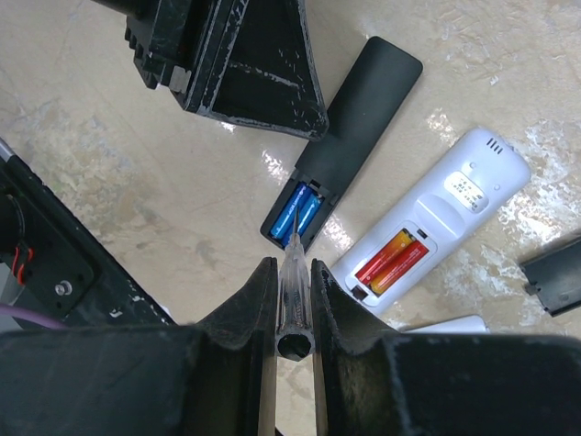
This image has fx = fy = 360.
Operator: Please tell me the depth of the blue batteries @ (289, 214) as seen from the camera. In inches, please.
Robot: 9.8 inches.
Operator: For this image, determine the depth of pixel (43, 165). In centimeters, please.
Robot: 31.8 centimeters.
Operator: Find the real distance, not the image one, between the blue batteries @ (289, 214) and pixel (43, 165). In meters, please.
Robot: 0.230 meters.
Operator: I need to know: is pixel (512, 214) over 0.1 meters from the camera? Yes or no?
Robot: Yes.
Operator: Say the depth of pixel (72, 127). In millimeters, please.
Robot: 302 millimeters.
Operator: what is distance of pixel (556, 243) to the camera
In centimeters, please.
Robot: 21.7 centimeters.
